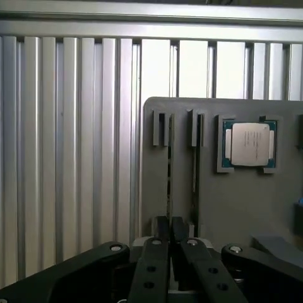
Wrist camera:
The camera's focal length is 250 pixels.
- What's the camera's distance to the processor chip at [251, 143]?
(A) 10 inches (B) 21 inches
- A
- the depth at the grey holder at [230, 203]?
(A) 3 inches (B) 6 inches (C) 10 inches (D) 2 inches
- C
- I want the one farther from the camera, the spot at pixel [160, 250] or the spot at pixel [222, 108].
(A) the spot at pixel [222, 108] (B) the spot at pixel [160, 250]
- A
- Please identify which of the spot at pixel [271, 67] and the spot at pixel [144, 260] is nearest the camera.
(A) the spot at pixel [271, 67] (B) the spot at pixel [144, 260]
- B
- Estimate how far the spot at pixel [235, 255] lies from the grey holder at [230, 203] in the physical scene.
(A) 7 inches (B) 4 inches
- A
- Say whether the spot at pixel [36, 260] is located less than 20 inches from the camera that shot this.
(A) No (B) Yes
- B
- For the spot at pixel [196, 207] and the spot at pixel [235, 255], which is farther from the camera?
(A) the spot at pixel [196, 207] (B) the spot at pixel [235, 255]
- A
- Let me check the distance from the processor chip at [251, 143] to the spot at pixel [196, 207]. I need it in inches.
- 3 inches
